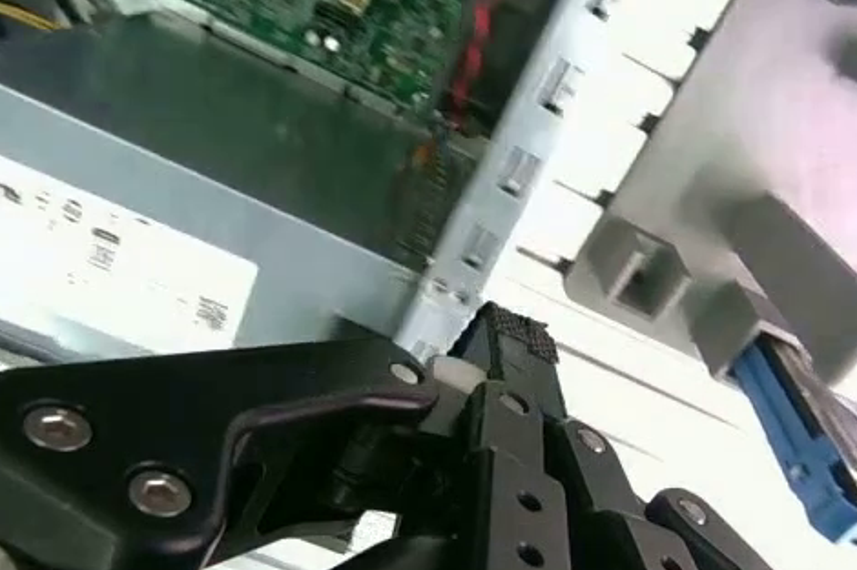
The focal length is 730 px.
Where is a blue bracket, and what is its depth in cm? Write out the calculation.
Location: (808, 458)
Edge pixels: (775, 457), (815, 435)
Size in the image = sqrt((815 - 775)^2 + (457 - 435)^2) = 46 px
Actual size ≈ 1.8 cm
Depth = focal length * actual size / size in the image = 730 * 1.8 / 46 = 28.6 cm
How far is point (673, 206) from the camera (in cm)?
34.8
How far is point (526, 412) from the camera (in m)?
0.130
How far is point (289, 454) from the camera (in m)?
0.100
